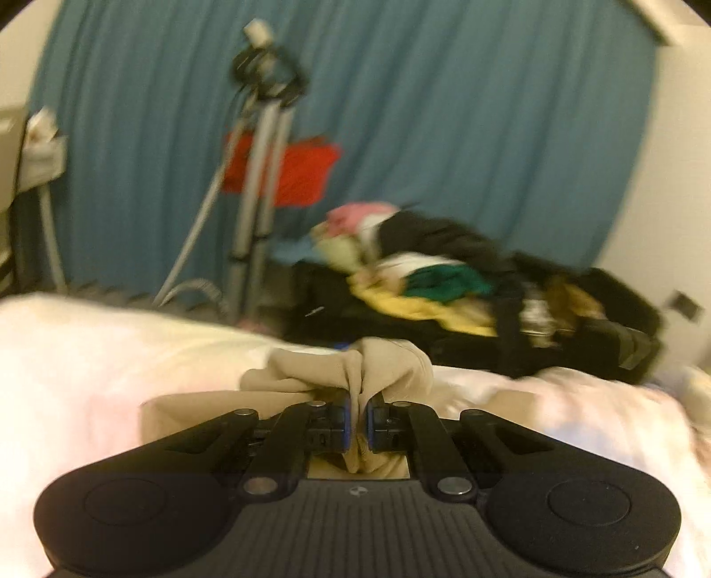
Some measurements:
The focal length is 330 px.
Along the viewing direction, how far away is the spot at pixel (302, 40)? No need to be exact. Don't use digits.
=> thirty-six inches
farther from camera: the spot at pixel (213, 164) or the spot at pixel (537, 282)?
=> the spot at pixel (537, 282)
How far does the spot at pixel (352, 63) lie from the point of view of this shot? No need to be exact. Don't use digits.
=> thirty-nine inches
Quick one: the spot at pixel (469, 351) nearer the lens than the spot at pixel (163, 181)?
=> yes
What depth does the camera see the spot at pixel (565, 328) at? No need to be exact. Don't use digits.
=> forty-one inches
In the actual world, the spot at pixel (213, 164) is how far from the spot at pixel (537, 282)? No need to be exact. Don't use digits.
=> fifty-nine inches
